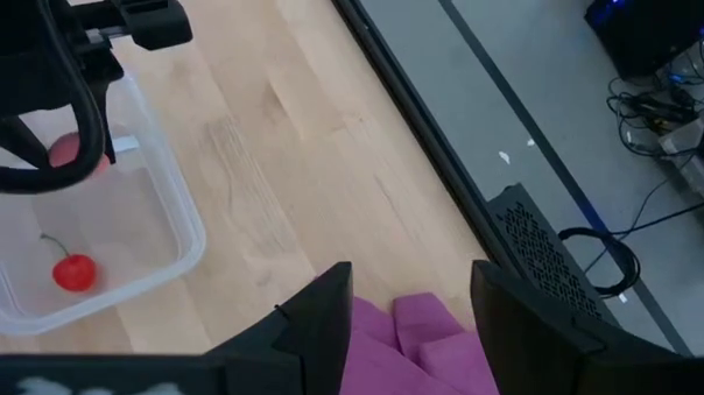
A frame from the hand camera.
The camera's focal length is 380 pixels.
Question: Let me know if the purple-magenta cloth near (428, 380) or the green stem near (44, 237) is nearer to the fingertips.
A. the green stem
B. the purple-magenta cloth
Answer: B

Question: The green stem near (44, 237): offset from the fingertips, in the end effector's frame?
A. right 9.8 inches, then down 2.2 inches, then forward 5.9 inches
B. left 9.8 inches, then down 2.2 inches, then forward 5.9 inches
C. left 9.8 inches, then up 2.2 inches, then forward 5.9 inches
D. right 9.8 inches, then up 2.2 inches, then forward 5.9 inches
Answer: B

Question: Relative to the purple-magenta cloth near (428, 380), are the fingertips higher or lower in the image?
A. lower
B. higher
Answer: B

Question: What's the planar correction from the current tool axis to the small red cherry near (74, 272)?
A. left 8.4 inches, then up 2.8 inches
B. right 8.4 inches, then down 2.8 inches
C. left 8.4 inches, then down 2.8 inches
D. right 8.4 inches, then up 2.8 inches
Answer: C

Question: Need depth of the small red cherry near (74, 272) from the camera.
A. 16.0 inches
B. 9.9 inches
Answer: B

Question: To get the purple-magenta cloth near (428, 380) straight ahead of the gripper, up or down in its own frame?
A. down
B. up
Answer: A

